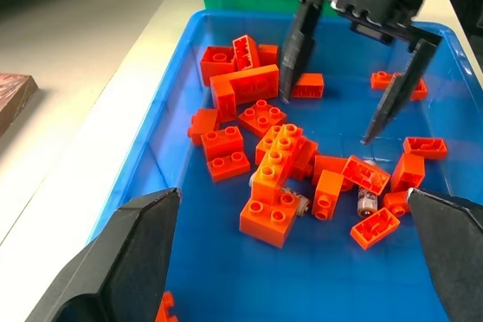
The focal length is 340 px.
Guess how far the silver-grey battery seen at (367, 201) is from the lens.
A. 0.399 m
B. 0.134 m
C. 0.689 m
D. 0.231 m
D
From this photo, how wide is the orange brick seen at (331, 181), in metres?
0.014 m
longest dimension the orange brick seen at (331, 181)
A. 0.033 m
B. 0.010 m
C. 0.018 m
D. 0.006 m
A
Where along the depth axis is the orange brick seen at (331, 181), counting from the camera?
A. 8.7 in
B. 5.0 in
A
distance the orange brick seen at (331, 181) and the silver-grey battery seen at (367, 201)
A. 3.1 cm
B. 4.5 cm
A
